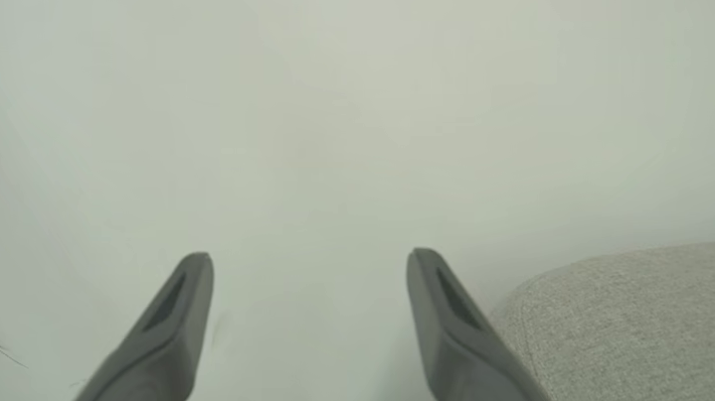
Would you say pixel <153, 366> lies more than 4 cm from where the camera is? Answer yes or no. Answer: yes
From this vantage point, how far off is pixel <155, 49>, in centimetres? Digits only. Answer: 35.1
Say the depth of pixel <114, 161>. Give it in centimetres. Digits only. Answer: 38.9
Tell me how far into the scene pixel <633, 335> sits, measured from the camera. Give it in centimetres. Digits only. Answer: 23.4
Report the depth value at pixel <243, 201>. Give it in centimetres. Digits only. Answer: 40.9
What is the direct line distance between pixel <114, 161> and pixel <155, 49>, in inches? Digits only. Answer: 4.0
